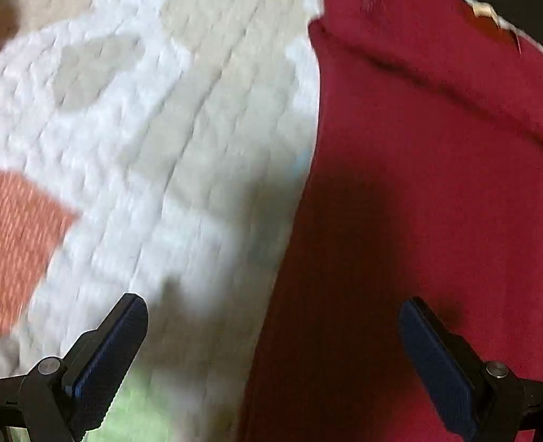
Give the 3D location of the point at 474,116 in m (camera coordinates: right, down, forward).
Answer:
(0.156, -0.080, 0.208)

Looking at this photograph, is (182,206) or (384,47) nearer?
(182,206)

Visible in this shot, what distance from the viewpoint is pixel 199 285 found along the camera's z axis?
0.14 metres

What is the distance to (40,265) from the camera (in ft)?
0.42

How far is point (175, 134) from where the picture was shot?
0.553 ft

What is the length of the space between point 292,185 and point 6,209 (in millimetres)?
158

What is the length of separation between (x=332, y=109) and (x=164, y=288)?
13.5 centimetres

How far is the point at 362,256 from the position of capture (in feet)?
0.50

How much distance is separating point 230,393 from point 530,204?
9.20 inches

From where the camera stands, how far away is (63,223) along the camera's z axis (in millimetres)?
138

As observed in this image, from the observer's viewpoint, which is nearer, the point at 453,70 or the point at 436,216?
the point at 436,216

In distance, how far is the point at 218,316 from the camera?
0.464ft

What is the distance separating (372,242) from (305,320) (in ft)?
0.17

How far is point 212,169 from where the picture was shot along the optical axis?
16.7 centimetres

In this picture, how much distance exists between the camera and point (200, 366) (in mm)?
131

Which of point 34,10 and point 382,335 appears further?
point 34,10

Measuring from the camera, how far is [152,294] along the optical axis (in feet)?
0.45

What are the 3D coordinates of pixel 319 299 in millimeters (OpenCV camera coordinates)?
(21, 35, 142)

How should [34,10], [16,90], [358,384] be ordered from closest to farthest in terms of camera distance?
[358,384]
[16,90]
[34,10]

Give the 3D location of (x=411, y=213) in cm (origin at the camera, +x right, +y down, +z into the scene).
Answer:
(7.6, -0.4, 16.7)

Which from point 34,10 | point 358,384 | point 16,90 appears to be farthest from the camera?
point 34,10

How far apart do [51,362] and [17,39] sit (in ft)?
0.80

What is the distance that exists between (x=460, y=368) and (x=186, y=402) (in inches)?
4.30
